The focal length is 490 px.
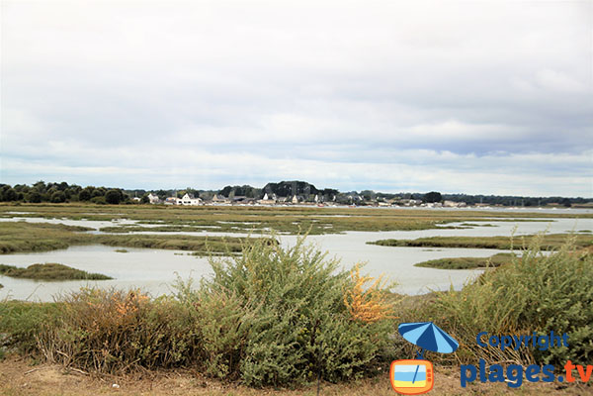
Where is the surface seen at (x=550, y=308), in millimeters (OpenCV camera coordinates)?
(3839, 1669, 7398)

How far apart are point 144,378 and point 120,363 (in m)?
0.44

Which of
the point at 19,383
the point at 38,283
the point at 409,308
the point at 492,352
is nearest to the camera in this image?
the point at 19,383

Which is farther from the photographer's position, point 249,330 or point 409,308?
point 409,308

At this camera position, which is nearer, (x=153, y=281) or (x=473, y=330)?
(x=473, y=330)

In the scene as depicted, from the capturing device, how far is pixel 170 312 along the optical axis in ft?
23.7

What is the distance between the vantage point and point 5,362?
7.09 meters

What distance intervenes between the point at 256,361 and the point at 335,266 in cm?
214

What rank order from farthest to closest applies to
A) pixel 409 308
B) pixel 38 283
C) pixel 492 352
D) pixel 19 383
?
pixel 38 283 > pixel 409 308 > pixel 492 352 > pixel 19 383

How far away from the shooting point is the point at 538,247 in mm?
8211

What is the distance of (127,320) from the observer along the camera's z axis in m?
6.86

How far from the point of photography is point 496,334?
7.48 meters

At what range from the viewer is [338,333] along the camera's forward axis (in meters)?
6.73

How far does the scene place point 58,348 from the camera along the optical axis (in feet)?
23.1

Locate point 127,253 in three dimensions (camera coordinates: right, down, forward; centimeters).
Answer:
(-1213, 400, 3497)

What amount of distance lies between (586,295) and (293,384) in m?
4.71

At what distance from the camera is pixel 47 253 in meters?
34.7

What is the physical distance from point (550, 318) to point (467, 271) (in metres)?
23.2

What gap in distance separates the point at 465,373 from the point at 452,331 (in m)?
0.96

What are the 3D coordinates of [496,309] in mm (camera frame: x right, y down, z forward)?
(3179, 1766, 7762)

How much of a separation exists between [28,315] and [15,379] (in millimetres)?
1451

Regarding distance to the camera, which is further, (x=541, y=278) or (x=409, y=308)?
(x=409, y=308)

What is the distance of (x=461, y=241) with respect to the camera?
47438 mm
